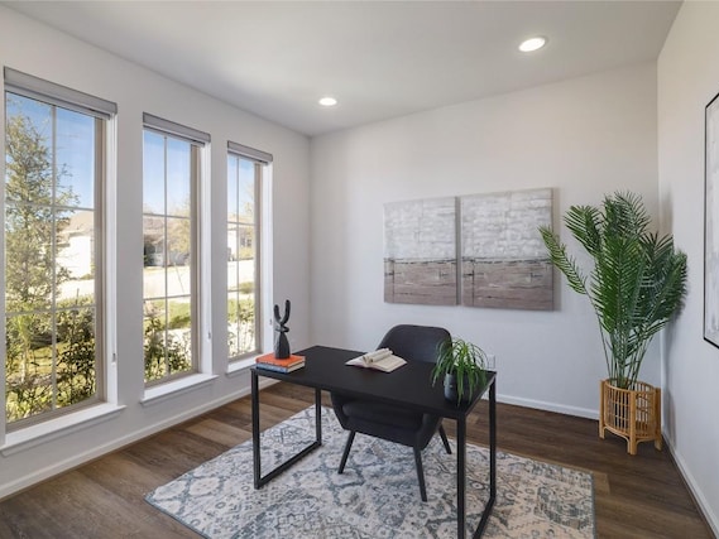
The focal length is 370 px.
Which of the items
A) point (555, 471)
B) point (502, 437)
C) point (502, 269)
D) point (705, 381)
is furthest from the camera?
point (502, 269)

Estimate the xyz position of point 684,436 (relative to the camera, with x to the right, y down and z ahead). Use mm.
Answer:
(1921, 987, 2190)

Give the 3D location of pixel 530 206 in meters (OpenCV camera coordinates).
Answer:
(1.44, -0.53, 3.14)

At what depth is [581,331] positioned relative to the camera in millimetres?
3012

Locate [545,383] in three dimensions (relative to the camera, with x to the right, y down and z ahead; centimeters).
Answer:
(158, 97, 317)

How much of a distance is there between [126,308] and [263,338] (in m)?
1.47

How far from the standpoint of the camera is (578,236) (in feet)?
9.02

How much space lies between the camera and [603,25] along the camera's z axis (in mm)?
2308

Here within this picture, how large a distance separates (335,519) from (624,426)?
204 cm

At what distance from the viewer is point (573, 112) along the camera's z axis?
3023 mm

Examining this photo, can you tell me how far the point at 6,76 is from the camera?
2119 millimetres

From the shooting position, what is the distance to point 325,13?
2186mm

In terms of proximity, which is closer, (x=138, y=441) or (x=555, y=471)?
(x=555, y=471)

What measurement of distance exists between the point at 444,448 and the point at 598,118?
109 inches

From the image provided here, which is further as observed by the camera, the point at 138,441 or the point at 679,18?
the point at 138,441

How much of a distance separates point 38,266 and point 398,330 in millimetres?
2352

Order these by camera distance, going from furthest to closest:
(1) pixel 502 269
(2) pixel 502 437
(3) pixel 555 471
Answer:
(1) pixel 502 269 > (2) pixel 502 437 > (3) pixel 555 471

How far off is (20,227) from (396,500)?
2.72 m

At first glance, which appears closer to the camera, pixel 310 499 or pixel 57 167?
pixel 310 499

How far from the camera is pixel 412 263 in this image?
3.72 meters

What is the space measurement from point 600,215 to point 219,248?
3177 mm

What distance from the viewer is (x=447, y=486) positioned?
2101 millimetres

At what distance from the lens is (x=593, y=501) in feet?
6.45
